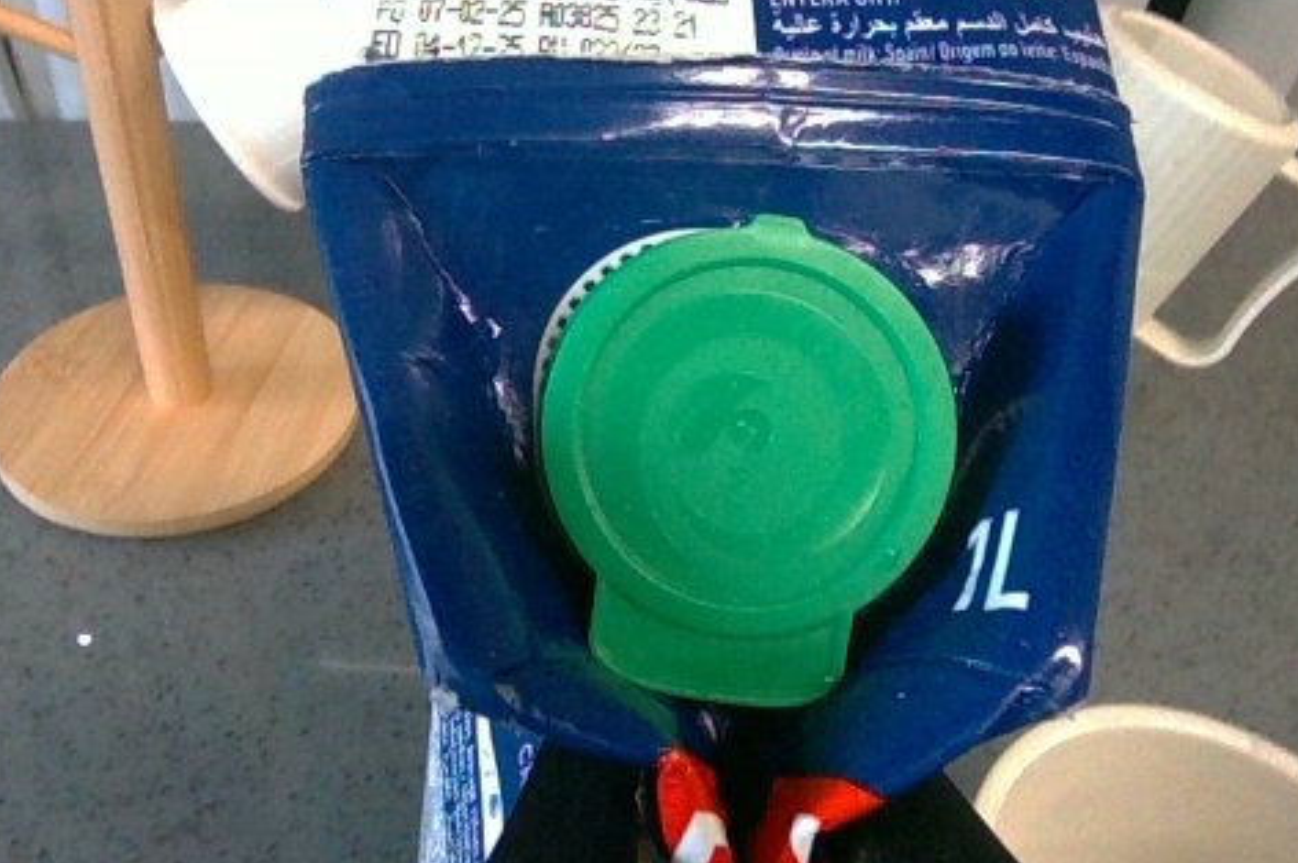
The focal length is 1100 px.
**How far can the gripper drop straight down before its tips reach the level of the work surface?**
approx. 18.9 cm

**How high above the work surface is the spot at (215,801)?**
approx. 0.0 cm

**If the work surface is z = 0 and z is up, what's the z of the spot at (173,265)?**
approx. 7.0 cm

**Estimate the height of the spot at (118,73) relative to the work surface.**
approx. 13.8 cm

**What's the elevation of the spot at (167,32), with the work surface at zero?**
approx. 15.1 cm

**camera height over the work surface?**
approx. 26.5 cm

